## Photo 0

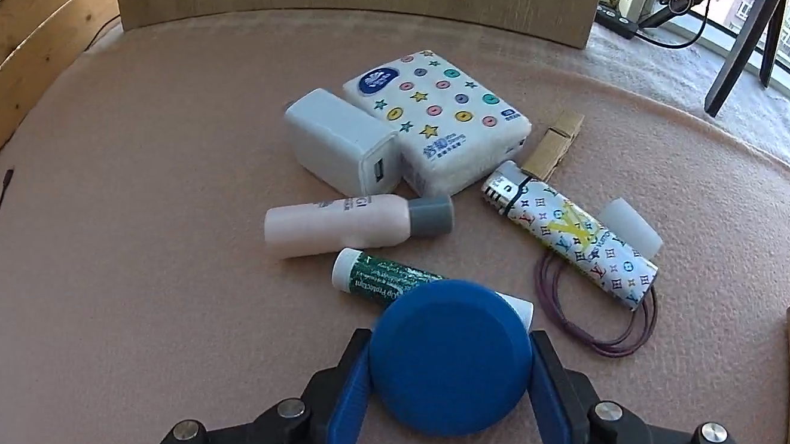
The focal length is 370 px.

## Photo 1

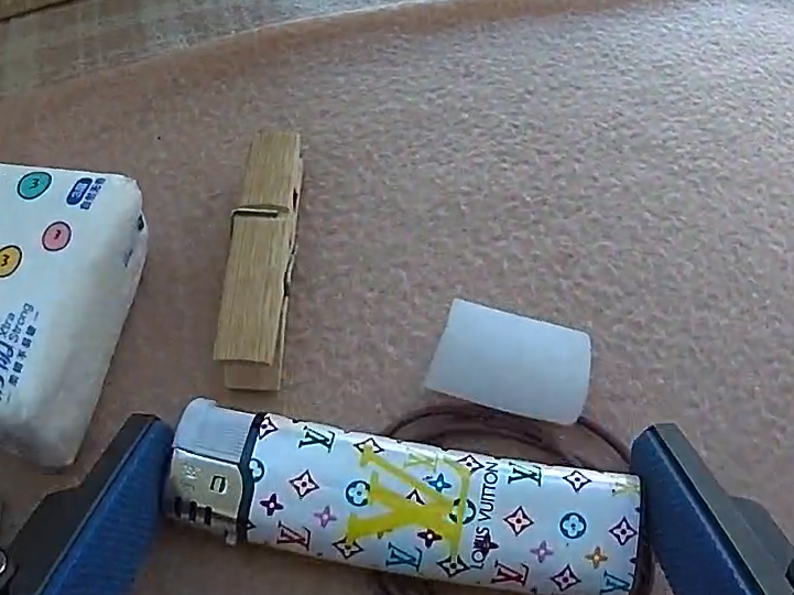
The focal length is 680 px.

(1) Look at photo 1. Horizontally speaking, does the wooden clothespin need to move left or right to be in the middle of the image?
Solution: Right
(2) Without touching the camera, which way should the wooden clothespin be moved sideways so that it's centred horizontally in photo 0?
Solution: Left
